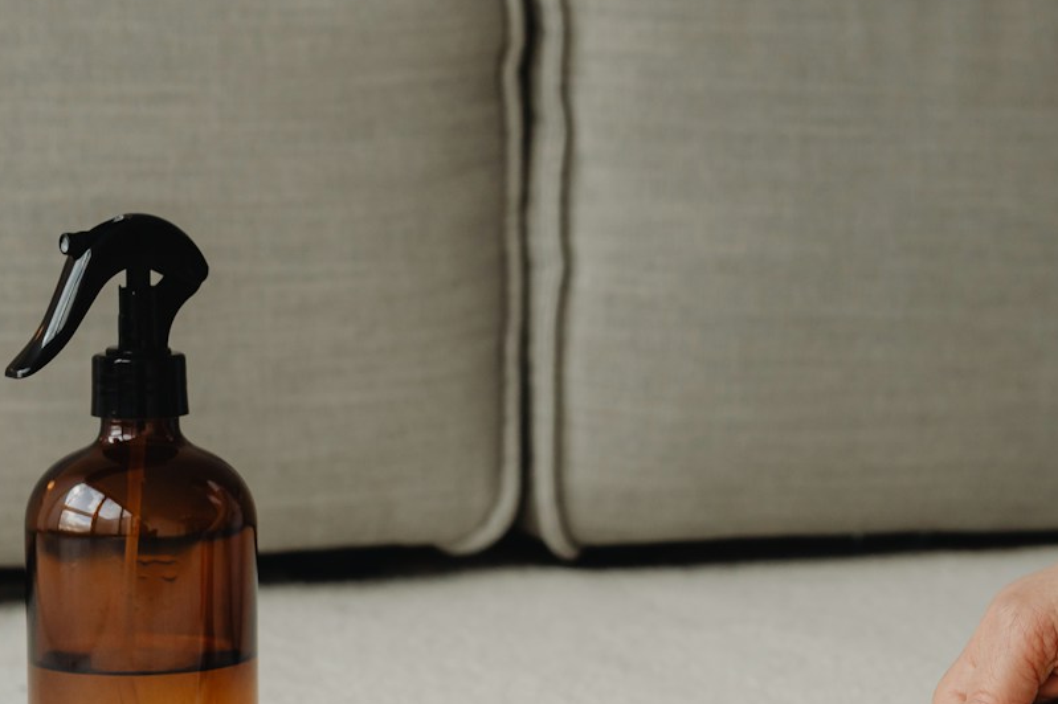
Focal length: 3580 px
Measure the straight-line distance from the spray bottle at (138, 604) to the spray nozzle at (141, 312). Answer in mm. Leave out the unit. 94
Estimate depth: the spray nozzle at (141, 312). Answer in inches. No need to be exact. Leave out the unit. 45
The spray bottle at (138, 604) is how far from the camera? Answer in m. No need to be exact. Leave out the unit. 1.15
